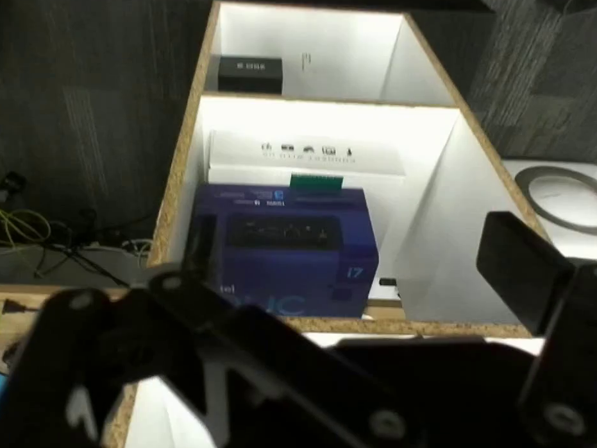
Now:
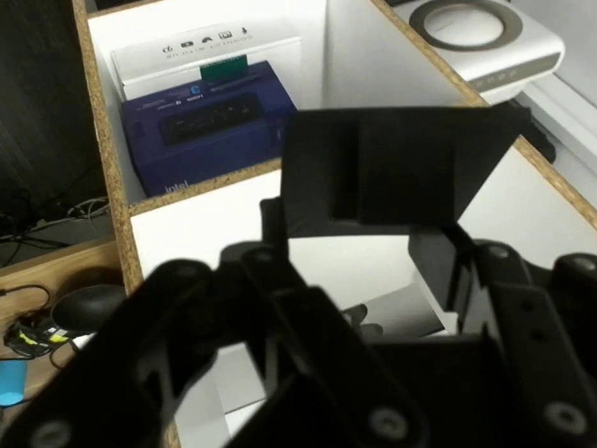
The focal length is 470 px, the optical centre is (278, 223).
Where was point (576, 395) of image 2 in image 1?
on the gripper
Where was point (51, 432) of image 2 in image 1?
on the gripper
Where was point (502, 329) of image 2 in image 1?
on the gripper
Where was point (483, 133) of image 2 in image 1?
moved
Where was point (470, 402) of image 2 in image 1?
on the gripper
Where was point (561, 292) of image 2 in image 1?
on the gripper
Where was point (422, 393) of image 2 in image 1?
on the gripper
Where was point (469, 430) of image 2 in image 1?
on the gripper
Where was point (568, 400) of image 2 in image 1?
on the gripper
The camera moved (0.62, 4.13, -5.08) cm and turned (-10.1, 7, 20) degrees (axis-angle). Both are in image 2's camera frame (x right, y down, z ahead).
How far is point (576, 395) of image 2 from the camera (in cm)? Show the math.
Same point in image 1: it moves with the camera, so can't triangulate
Depth ≈ 7.3 cm
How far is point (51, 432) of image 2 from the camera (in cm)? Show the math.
Same point in image 1: it moves with the camera, so can't triangulate
Depth ≈ 7.2 cm
